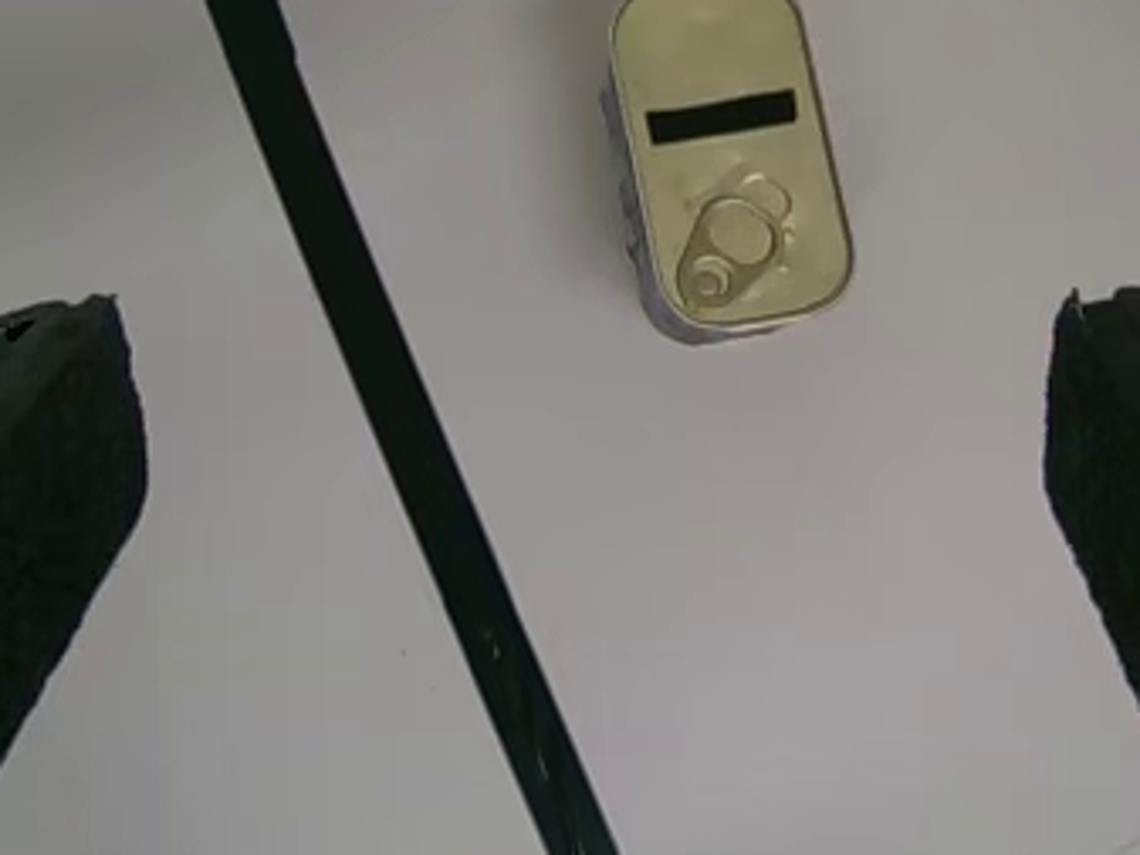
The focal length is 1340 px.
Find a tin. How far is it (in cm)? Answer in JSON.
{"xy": [712, 72], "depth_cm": 37.3}
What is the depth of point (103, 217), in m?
0.379
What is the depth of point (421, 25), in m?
0.408
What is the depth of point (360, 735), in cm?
36.0
